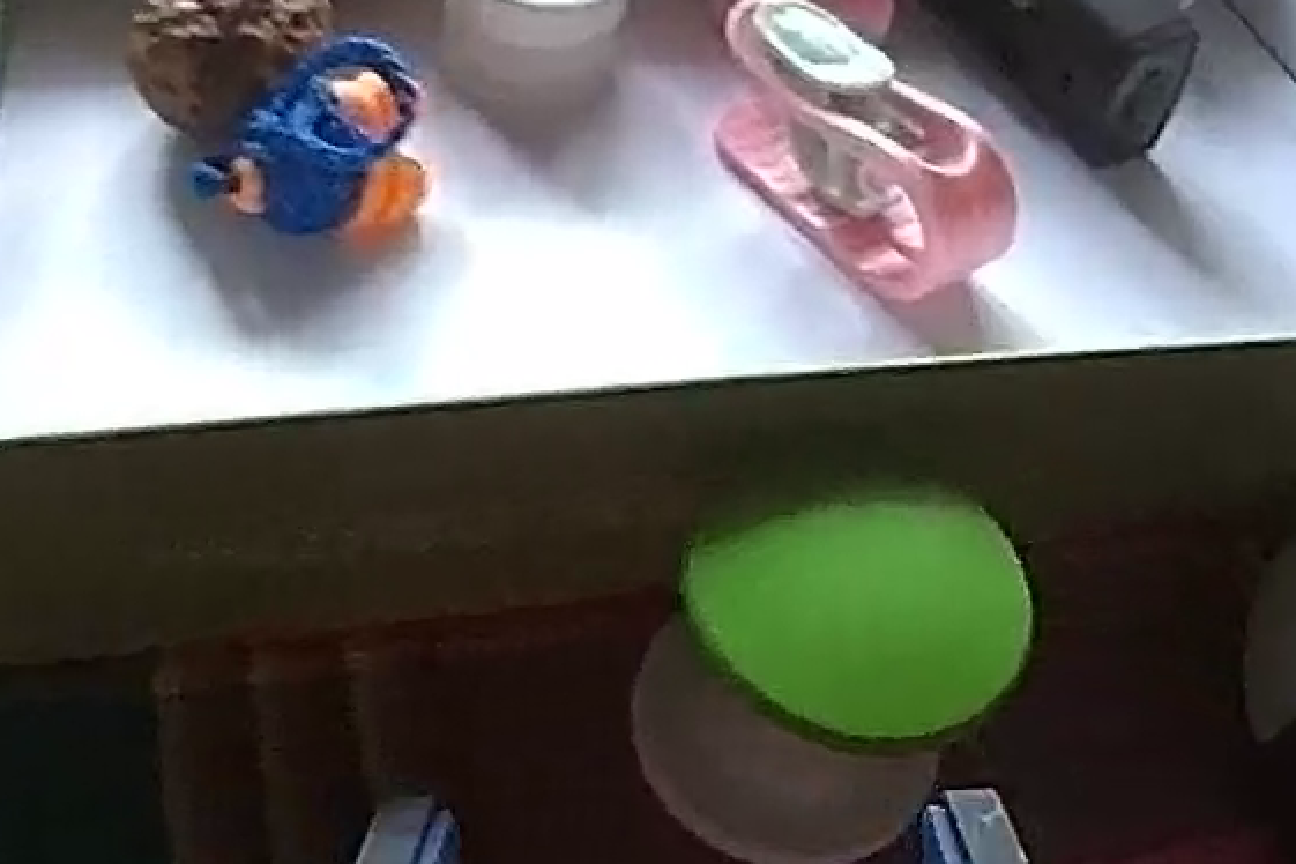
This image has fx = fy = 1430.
**Question:** Tapping the green-capped mushroom toy on its right edge sends it which way, away from the centre or toward the centre of the image?
**Answer:** toward the centre

**Question:** In standard image coordinates, is the x value of the green-capped mushroom toy less than half the image width?
**Answer:** no

